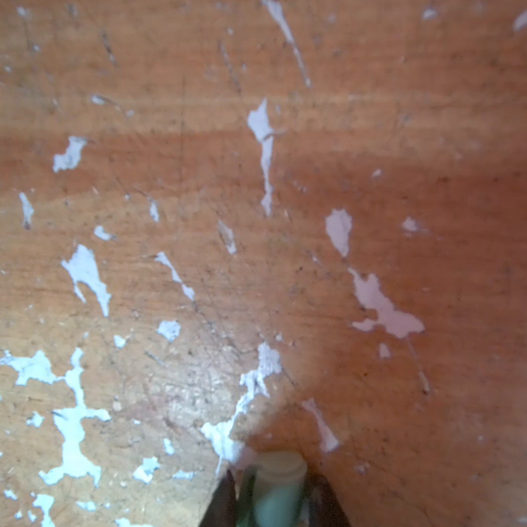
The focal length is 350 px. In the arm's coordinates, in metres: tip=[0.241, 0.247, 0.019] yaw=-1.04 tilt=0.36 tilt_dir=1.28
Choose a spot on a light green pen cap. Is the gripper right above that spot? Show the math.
Light green pen cap: at (271, 512)
Spot straight below the gripper: (270, 496)
Error right in the image: about 0.001 m
Error up in the image: about -0.001 m
Image right, in the arm's axes = (cos(yaw), sin(yaw)) = (cos(-1.04), sin(-1.04)) = (0.506, -0.862)
Image up, in the arm's axes = (-sin(yaw), cos(yaw)) = (0.862, 0.506)
Move = error right * image right + error up * image up = 0.001 * (0.506, -0.862) + (-0.001) * (0.862, 0.506) = (0.000, -0.001) m
Goal = tip + move = (0.241, 0.247) + (0.000, -0.001) = (0.241, 0.246) m
Distance to move = sqrt(0.000^2 + (-0.001)^2) = 0.001 m
Lined up (within 0.02 m)? 0.001 < 0.02, so yes
